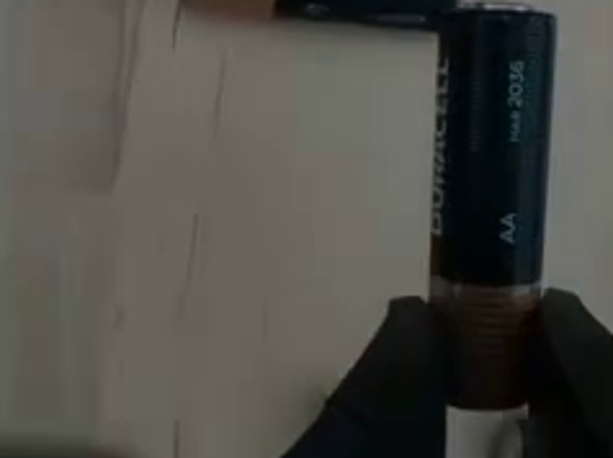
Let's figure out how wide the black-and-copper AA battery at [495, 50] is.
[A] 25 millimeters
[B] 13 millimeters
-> B
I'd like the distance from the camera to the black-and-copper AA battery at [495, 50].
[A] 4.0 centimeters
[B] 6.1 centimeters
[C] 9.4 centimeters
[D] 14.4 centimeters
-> C
